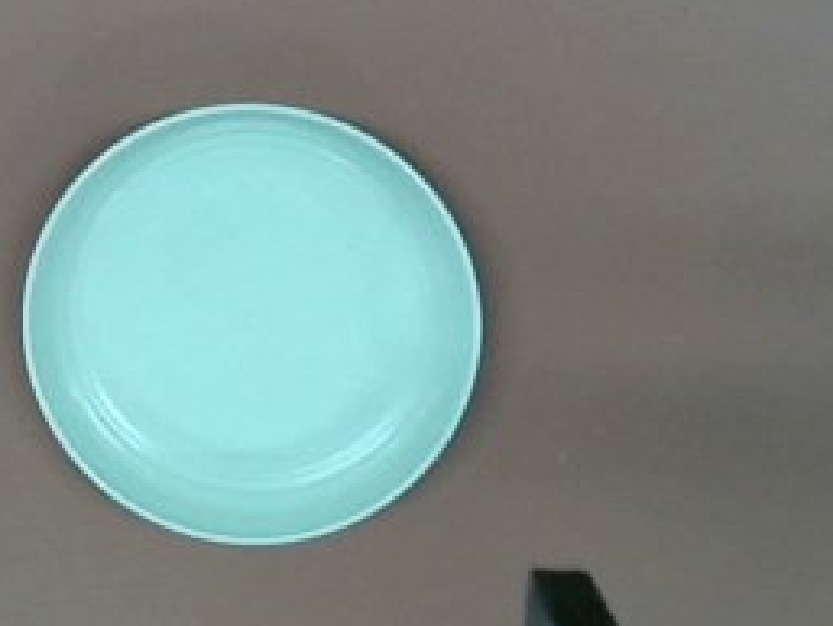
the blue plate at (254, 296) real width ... 19.7 centimetres
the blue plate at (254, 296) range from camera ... 56.2 centimetres
